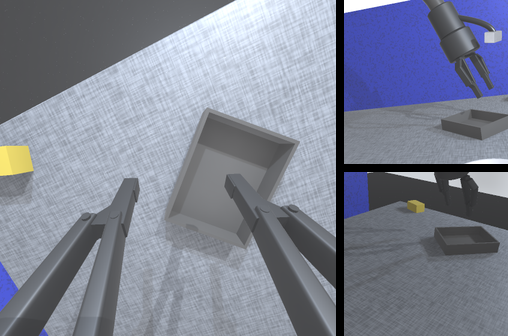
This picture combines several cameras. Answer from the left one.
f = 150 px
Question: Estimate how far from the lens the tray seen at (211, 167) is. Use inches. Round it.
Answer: It's 7 inches away.

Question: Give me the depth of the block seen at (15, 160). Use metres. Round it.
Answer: The depth is 0.17 metres.

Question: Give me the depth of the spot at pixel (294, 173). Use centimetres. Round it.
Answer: Around 18 centimetres.

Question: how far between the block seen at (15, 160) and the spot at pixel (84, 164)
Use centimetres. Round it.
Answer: They're about 7 centimetres apart.

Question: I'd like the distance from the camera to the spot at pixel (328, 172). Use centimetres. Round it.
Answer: I'd estimate 18 centimetres.

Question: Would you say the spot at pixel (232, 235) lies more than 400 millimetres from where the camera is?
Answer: Nope.

